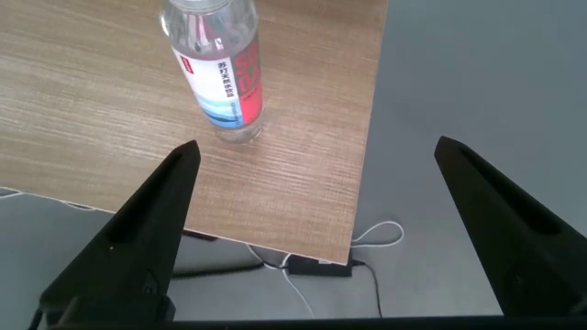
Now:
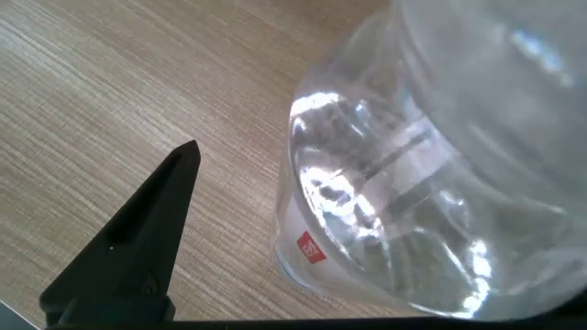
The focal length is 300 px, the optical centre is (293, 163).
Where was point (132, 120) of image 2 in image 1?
[101, 87]
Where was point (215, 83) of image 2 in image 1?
[145, 48]
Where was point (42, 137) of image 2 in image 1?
[49, 114]
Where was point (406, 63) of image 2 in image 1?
out of view
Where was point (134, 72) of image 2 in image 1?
[89, 58]
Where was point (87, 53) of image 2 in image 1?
[53, 55]
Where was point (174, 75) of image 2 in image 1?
[116, 51]
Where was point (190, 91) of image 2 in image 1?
[130, 58]
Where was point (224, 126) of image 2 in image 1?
[160, 73]
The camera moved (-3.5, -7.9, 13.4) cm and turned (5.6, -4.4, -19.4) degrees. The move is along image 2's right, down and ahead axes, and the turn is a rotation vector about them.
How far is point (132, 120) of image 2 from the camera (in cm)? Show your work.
Same point in image 1: (101, 87)
Lens distortion: small
Corrected for the turn = (101, 87) rotated by (-5.6, 4.4, 19.4) degrees = (165, 68)
Parallax in y = 68 − 120 = -52 px
Pixels from centre = 68 − 163 = -95 px
Depth = (focal length × move down − pixels from centre × move ahead) ÷ parallax = (300 × (-7.9) − (-95) × 13.4) ÷ (-52) = (-2370 − (-1273)) ÷ (-52) = -1097 ÷ (-52) = 21.1 cm
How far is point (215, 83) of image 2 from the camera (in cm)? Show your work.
Same point in image 1: (145, 48)
Lens distortion: small
Corrected for the turn = (145, 48) rotated by (-5.6, 4.4, 19.4) degrees = (215, 47)
Parallax in y = 47 − 83 = -36 px
Pixels from centre = 47 − 163 = -116 px
Depth = (focal length × move down − pixels from centre × move ahead) ÷ parallax = (300 × (-7.9) − (-116) × 13.4) ÷ (-36) = (-2370 − (-1554.4)) ÷ (-36) = -815.6 ÷ (-36) = 22.7 cm
